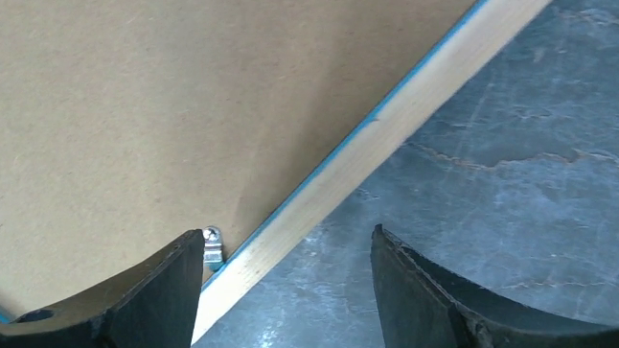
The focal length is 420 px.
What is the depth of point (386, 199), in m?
0.176
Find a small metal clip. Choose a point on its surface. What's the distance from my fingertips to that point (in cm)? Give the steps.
Where the fingertips would meet: pixel (286, 238), depth ≈ 15.0 cm
Small metal clip: pixel (216, 254), depth ≈ 18.2 cm
Ahead = object depth − fingertip depth = 18.2 − 15.0 = 3.2 cm
Right of the fingertips ≈ -3.1 cm
Down from the fingertips ≈ 1.1 cm
Total distance = √(ahead² + right² + down²) = √(3.2² + (-3.1)² + 1.1²) = 4.6 cm
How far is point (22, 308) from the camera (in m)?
0.209
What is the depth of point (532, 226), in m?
0.174
